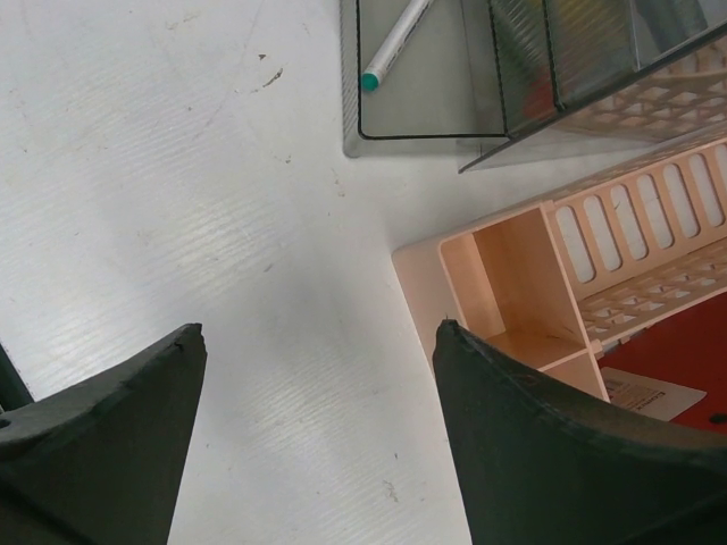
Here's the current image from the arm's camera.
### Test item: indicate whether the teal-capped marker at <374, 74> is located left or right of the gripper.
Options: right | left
right

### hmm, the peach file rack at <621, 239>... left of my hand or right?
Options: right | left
right

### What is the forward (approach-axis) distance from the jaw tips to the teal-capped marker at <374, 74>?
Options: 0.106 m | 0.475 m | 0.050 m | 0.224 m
0.224 m

